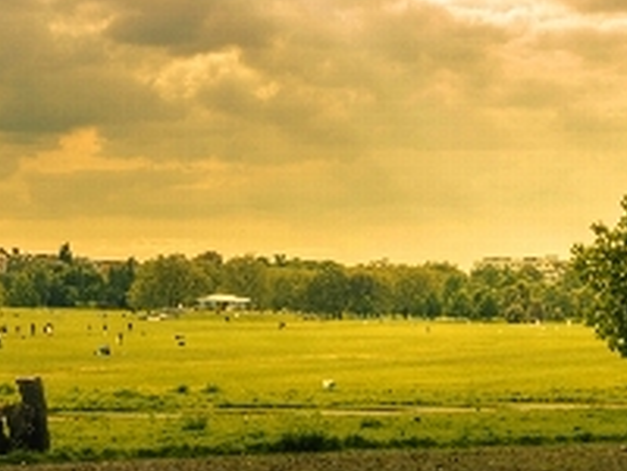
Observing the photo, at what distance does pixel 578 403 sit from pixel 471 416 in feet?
30.4

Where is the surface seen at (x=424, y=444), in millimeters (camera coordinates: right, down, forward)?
(2528, 4815, 36747)

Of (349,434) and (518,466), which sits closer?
(518,466)

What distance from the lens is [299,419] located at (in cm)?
4302

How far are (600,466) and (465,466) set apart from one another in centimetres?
269

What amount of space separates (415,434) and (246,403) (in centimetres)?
1450

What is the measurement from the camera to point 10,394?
57.3m

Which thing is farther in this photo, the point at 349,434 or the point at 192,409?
the point at 192,409

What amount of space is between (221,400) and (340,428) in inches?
585

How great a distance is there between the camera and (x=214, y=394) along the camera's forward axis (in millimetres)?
58046

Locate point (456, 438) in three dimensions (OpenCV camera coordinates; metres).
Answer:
(3.32, 4.77, 37.57)

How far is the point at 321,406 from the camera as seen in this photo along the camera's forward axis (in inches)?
2012

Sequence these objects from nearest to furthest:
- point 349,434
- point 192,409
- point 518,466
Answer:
point 518,466, point 349,434, point 192,409

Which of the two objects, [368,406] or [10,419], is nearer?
[10,419]

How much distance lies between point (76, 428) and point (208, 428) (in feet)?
11.0

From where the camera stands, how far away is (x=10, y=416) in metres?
35.0

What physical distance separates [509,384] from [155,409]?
21097 millimetres

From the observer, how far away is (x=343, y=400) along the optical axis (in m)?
53.9

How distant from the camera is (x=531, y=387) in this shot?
61378 millimetres

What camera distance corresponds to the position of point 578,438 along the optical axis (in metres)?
38.3

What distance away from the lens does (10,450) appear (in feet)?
114

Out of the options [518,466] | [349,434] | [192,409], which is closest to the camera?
[518,466]

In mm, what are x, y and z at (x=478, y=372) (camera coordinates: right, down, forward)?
(8104, 6787, 79287)
